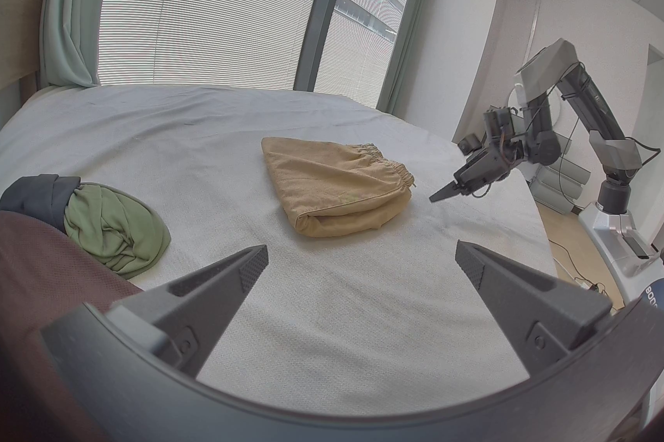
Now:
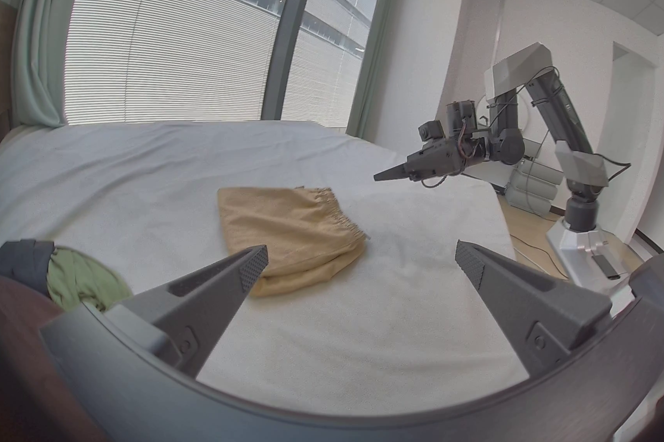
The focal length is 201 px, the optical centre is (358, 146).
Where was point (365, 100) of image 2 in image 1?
[396, 82]
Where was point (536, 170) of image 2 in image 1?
[565, 167]
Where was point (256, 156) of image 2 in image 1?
[294, 120]
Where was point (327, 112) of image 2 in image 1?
[357, 94]
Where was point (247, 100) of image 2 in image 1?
[279, 77]
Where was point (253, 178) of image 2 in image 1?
[294, 136]
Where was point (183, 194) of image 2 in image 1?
[225, 144]
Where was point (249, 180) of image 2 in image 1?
[291, 138]
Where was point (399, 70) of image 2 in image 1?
[432, 54]
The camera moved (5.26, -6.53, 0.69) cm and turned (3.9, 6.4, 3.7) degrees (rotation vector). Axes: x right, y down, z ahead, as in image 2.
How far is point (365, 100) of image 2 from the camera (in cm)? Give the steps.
Same point in image 1: (396, 82)
Lens distortion: small
Corrected for the turn = (396, 82) rotated by (-3.9, -6.4, -3.7) degrees = (369, 96)
Disparity in x = 369 − 365 = 4 px, too small to triangulate
Depth ≈ 216.0 cm
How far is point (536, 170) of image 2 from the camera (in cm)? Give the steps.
Same point in image 1: (565, 167)
Lens distortion: too large to triangulate
Depth ≈ 176.7 cm
